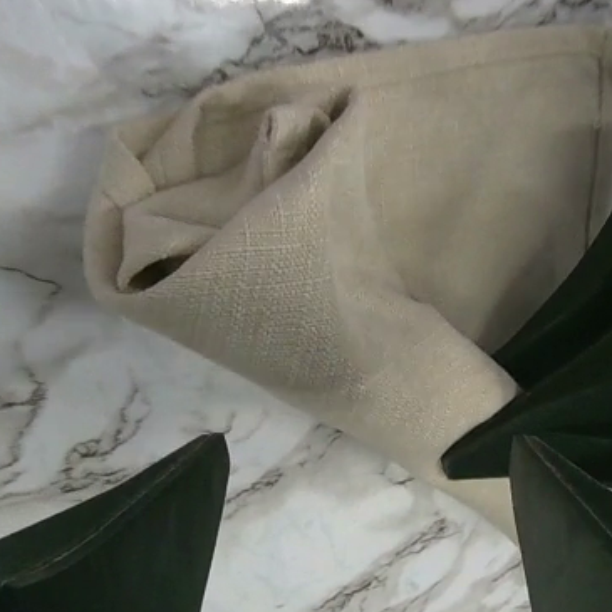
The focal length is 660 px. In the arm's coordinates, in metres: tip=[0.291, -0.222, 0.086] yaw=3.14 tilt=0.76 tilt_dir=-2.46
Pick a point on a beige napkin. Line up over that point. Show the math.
Beige napkin: pixel (344, 225)
Spot straight below the gripper: (282, 385)
Gap right in the image ≈ 0.022 m
Gap up in the image ≈ 0.040 m
Image right, in the arm's axes = (cos(yaw), sin(yaw)) = (cos(3.14), sin(3.14)) = (-1.000, 0.002)
Image up, in the arm's axes = (-sin(yaw), cos(yaw)) = (-0.002, -1.000)
Move = gap right × image right + gap up × image up = 0.022 × (-1.000, 0.002) + 0.040 × (-0.002, -1.000) = (-0.022, -0.040) m
Target = tip + move = (0.291, -0.222) + (-0.022, -0.040) = (0.269, -0.262) m
Length of the move = √((-0.022)² + (-0.040)²) = 0.046 m
Lined up already (within 0.02 m)? 0.046 ≥ 0.02, so no
